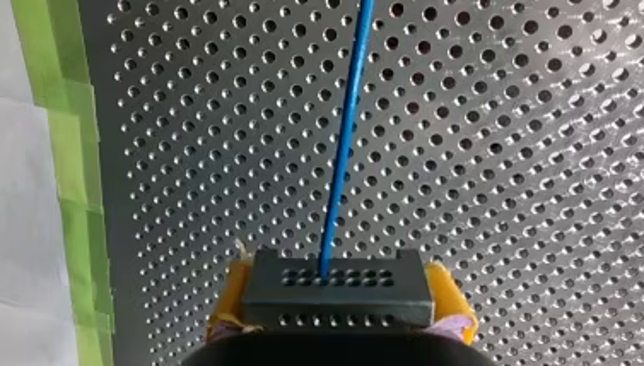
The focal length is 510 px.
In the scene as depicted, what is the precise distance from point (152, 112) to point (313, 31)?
5.42 inches

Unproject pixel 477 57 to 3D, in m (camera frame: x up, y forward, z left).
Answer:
(0.079, 0.326, -0.098)

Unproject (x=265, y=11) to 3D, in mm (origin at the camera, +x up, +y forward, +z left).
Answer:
(110, 337, 36)

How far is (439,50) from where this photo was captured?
32.8 cm

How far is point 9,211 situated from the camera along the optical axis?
0.470 metres

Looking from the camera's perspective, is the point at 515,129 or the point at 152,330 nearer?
the point at 515,129

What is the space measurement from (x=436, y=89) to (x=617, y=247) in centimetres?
18.0

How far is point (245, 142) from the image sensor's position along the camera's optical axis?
385mm

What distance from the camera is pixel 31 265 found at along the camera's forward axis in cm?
49.8

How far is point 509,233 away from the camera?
0.380 metres

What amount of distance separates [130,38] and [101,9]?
25mm

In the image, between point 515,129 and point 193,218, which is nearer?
point 515,129

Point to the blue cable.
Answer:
(347, 130)

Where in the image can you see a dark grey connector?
[337, 289]

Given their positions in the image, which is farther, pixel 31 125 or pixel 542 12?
pixel 31 125

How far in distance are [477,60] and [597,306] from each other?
220 mm

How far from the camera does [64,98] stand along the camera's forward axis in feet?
1.298

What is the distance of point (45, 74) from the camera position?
1.276 feet

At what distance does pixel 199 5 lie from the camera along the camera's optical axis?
0.343 metres
